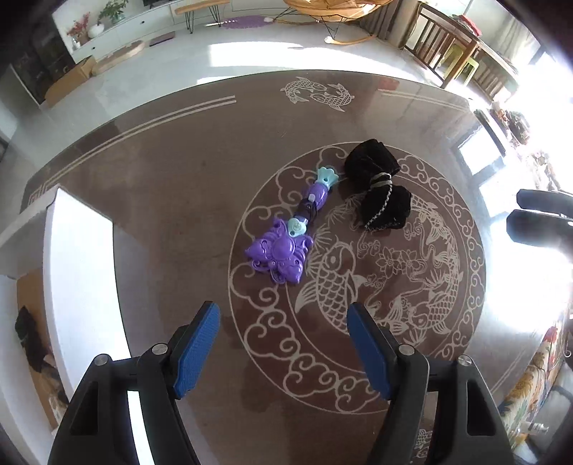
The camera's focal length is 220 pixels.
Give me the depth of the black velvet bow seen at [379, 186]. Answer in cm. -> around 20.7 cm
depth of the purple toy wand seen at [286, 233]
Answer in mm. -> around 203 mm
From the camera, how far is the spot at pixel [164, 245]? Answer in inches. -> around 8.4 in
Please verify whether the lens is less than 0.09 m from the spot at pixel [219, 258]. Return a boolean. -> false
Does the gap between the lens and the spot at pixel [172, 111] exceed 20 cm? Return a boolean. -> true
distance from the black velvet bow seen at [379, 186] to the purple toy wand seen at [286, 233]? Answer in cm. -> around 11.0 cm
